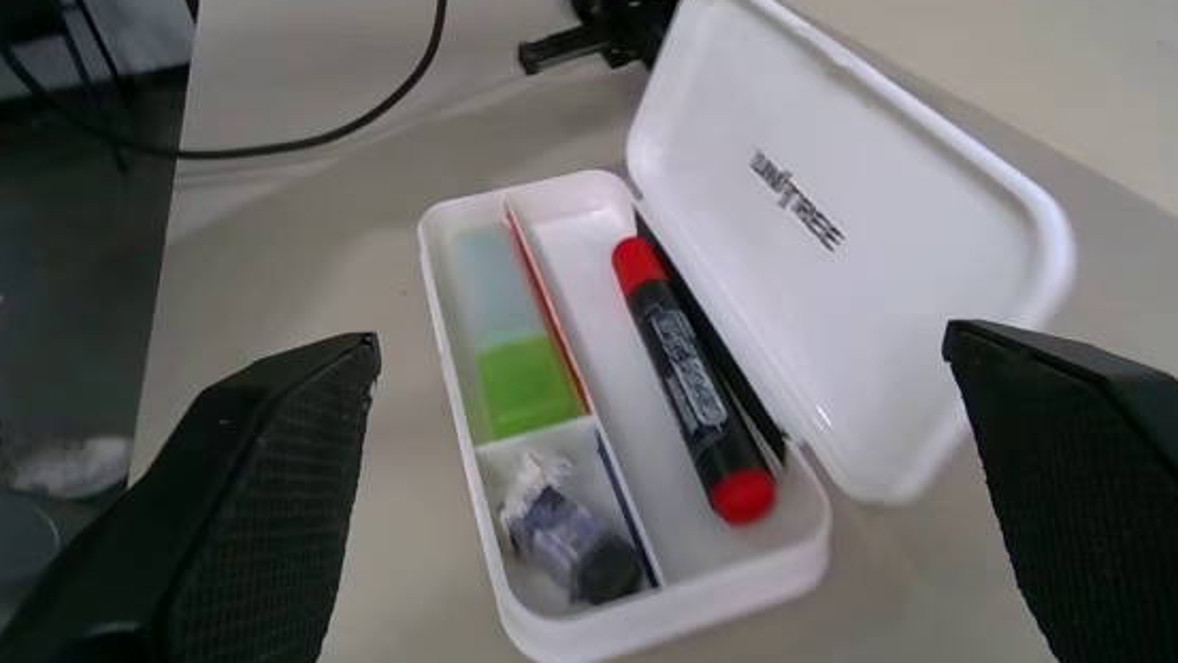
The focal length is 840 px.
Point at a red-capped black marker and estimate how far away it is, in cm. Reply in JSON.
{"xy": [735, 480], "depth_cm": 20.1}
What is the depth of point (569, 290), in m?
0.288
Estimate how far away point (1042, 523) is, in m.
0.081
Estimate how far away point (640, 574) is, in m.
0.194
